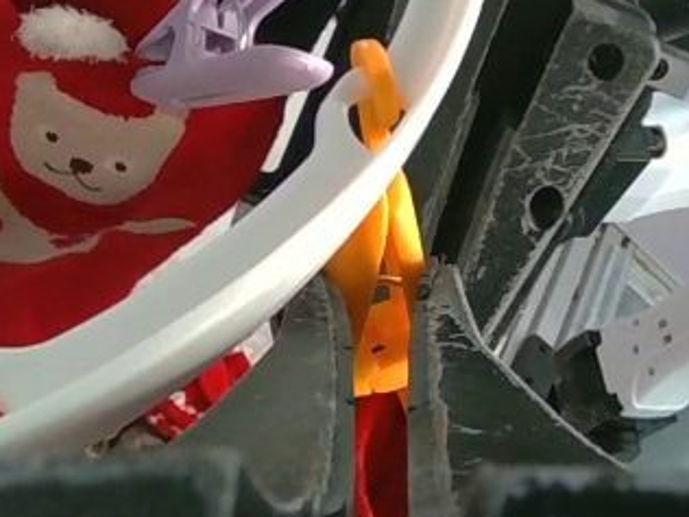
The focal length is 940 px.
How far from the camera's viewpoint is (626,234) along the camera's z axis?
98.6cm

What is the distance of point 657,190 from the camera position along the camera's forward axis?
14.24 inches

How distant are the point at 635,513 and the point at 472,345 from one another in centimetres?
7.3

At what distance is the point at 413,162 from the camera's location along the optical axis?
201 millimetres

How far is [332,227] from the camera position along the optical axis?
12.2cm

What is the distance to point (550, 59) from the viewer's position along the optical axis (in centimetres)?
19.1

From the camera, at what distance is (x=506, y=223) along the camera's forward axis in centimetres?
20.3

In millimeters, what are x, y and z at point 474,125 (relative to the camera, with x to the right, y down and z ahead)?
(29, -30, 204)

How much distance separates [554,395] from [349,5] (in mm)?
542

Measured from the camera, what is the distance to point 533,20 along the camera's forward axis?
19.7cm

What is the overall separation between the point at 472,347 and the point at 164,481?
7.3cm

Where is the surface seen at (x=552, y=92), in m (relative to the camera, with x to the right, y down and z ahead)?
(0.044, -0.035, 0.194)

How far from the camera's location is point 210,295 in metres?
0.115

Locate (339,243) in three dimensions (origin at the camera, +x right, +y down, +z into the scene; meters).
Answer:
(-0.001, -0.002, 0.124)

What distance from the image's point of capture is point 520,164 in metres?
0.200
